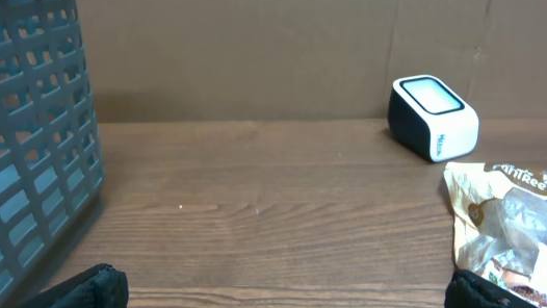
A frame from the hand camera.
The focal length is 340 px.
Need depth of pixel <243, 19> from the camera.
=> 561 millimetres
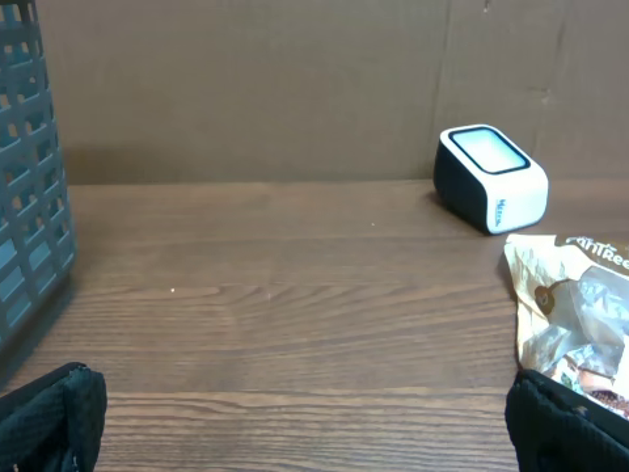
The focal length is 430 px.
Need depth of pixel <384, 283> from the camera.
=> 409 millimetres
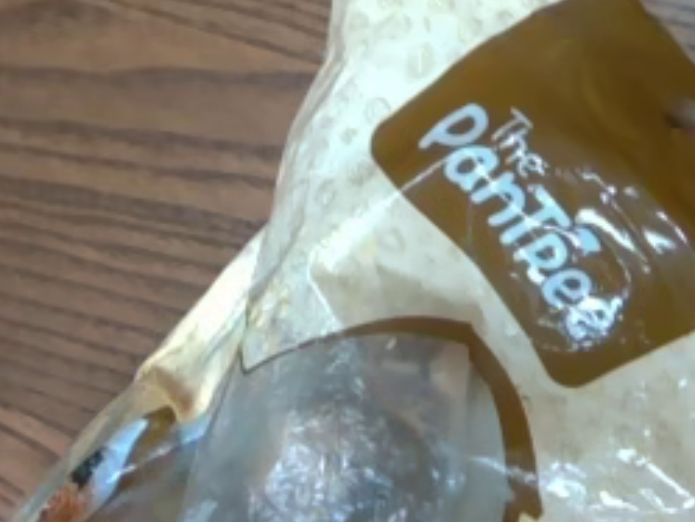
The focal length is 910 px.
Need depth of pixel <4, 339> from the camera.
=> 270 millimetres
